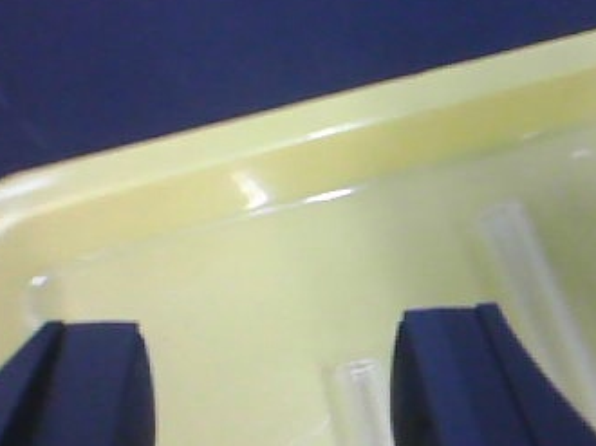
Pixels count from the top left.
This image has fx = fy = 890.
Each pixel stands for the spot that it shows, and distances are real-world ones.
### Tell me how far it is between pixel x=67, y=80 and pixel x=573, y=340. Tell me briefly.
~8.3 inches

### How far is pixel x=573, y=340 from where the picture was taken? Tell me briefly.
Looks like 12.9 inches.

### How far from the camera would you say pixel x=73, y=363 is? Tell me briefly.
Depth: 3.9 inches.

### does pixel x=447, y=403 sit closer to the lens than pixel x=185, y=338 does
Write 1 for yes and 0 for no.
1

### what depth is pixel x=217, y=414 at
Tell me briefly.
Roughly 11.8 inches from the viewpoint.

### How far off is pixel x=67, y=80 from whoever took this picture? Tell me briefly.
I'd estimate 13.4 inches.

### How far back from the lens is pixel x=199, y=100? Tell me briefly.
About 13.5 inches.

